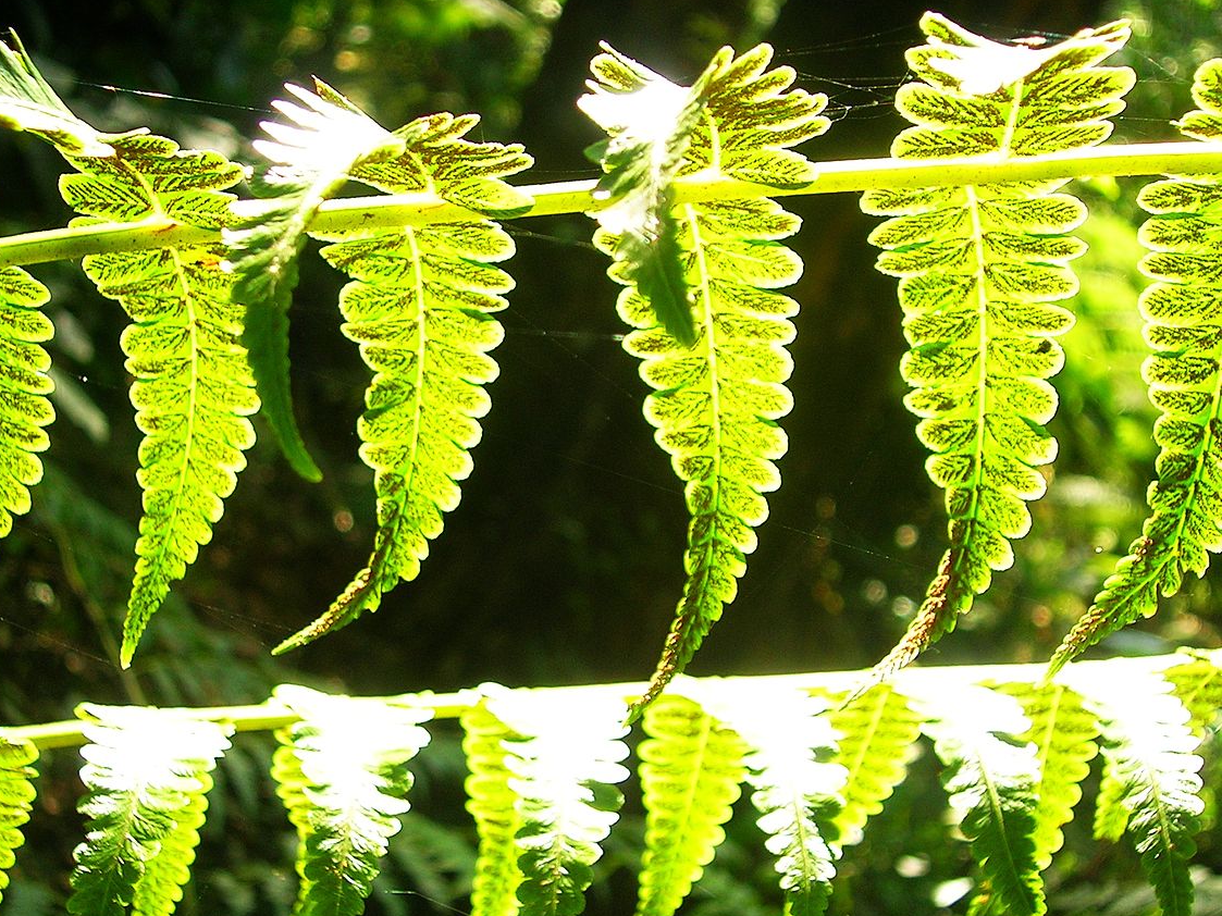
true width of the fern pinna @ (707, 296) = 2.8 cm
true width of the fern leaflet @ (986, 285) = 3.1 cm
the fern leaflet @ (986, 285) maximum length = 9.7 cm
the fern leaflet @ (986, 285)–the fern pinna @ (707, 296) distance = 4.4 cm
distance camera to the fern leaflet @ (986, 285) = 25.9 cm
